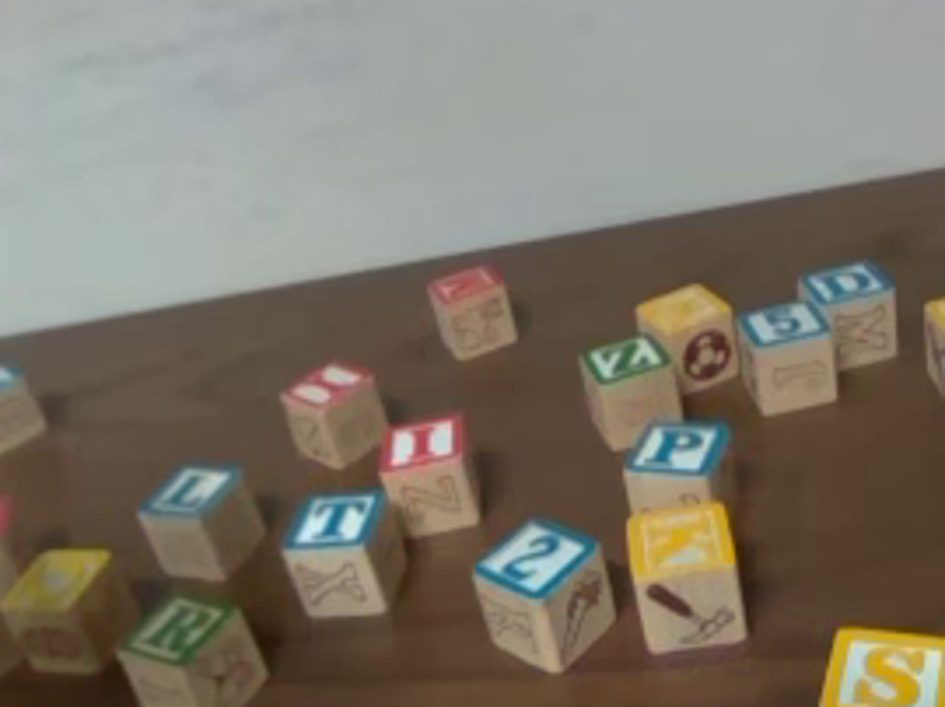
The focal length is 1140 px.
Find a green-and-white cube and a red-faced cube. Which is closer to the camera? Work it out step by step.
Green-and-white cube: pixel (194, 659), depth ≈ 34.1 cm
Red-faced cube: pixel (428, 474), depth ≈ 40.2 cm
Compare the depths: 34.1 < 40.2
Answer: green-and-white cube
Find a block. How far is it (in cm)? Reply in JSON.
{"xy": [894, 670], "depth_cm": 27.8}
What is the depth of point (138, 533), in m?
0.46
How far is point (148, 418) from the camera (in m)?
0.55
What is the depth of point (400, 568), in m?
0.40
